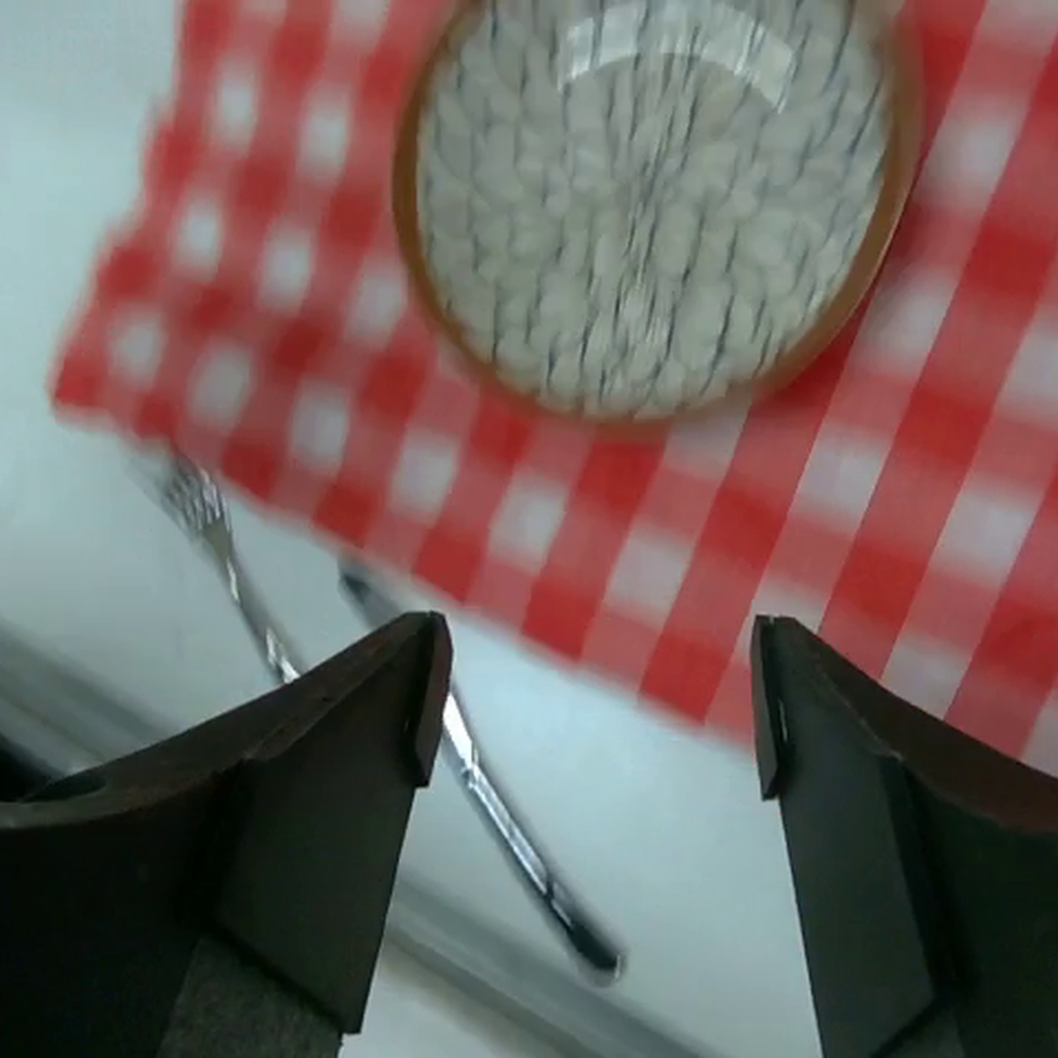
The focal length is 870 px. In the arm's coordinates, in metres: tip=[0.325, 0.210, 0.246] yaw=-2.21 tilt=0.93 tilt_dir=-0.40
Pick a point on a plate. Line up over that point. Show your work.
Plate: pixel (655, 199)
Going straight down, the gripper lands at: (778, 580)
Offset right in the image ≈ -0.048 m
Offset up in the image ≈ 0.158 m
Image right, in the arm's axes = (cos(yaw), sin(yaw)) = (cos(-2.21), sin(-2.21)) = (-0.597, -0.803)
Image up, in the arm's axes = (-sin(yaw), cos(yaw)) = (0.803, -0.597)
Move = offset right * image right + offset up * image up = -0.048 * (-0.597, -0.803) + 0.158 * (0.803, -0.597) = (0.156, -0.056) m
Target = tip + move = (0.325, 0.210) + (0.156, -0.056) = (0.481, 0.154) m
Distance to move = sqrt(0.156^2 + (-0.056)^2) = 0.166 m
Lined up before moving (within 0.02 m)? 0.166 >= 0.02, so no
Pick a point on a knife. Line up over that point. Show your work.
Knife: pixel (490, 818)
Going straight down, the gripper lands at: (778, 580)
Offset right in the image ≈ -0.134 m
Offset up in the image ≈ -0.112 m
Image right, in the arm's axes = (cos(yaw), sin(yaw)) = (cos(-2.21), sin(-2.21)) = (-0.597, -0.803)
Image up, in the arm's axes = (-sin(yaw), cos(yaw)) = (0.803, -0.597)
Move = offset right * image right + offset up * image up = -0.134 * (-0.597, -0.803) + (-0.112) * (0.803, -0.597) = (-0.010, 0.174) m
Target = tip + move = (0.325, 0.210) + (-0.010, 0.174) = (0.315, 0.384) m
Distance to move = sqrt((-0.010)^2 + 0.174^2) = 0.174 m
Lined up before moving (within 0.02 m)? 0.174 >= 0.02, so no
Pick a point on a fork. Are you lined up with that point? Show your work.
Fork: pixel (217, 554)
Going straight down, the gripper lands at: (778, 580)
Offset right in the image ≈ -0.286 m
Offset up in the image ≈ 0.009 m
Image right, in the arm's axes = (cos(yaw), sin(yaw)) = (cos(-2.21), sin(-2.21)) = (-0.597, -0.803)
Image up, in the arm's axes = (-sin(yaw), cos(yaw)) = (0.803, -0.597)
Move = offset right * image right + offset up * image up = -0.286 * (-0.597, -0.803) + 0.009 * (0.803, -0.597) = (0.178, 0.224) m
Target = tip + move = (0.325, 0.210) + (0.178, 0.224) = (0.503, 0.434) m
Distance to move = sqrt(0.178^2 + 0.224^2) = 0.286 m
Lined up (within 0.02 m)? 0.286 >= 0.02, so no
